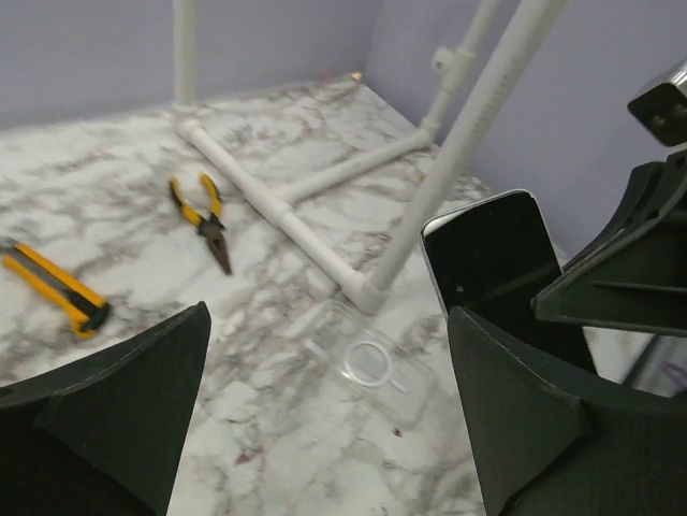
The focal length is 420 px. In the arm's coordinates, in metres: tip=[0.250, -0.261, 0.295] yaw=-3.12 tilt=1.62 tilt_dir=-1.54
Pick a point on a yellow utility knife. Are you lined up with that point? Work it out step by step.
Yellow utility knife: pixel (87, 309)
Where the gripper would land, going straight down: (252, 508)
Gap right in the image ≈ -0.182 m
Gap up in the image ≈ 0.154 m
Image right, in the arm's axes = (cos(yaw), sin(yaw)) = (cos(-3.12), sin(-3.12)) = (-1.000, -0.022)
Image up, in the arm's axes = (-sin(yaw), cos(yaw)) = (0.022, -1.000)
Move = gap right * image right + gap up * image up = -0.182 * (-1.000, -0.022) + 0.154 * (0.022, -1.000) = (0.185, -0.150) m
New position = tip + move = (0.250, -0.261) + (0.185, -0.150) = (0.435, -0.411) m
Distance to move = sqrt(0.185^2 + (-0.150)^2) = 0.238 m
Lined up (within 0.02 m)? 0.238 >= 0.02, so no
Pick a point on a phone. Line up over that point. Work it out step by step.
Phone: pixel (490, 255)
Where the gripper would land, going straight down: (252, 508)
Gap right in the image ≈ 0.096 m
Gap up in the image ≈ 0.076 m
Image right, in the arm's axes = (cos(yaw), sin(yaw)) = (cos(-3.12), sin(-3.12)) = (-1.000, -0.022)
Image up, in the arm's axes = (-sin(yaw), cos(yaw)) = (0.022, -1.000)
Move = gap right * image right + gap up * image up = 0.096 * (-1.000, -0.022) + 0.076 * (0.022, -1.000) = (-0.094, -0.078) m
New position = tip + move = (0.250, -0.261) + (-0.094, -0.078) = (0.156, -0.339) m
Distance to move = sqrt((-0.094)^2 + (-0.078)^2) = 0.122 m
Already lined up (within 0.02 m)? 0.122 >= 0.02, so no
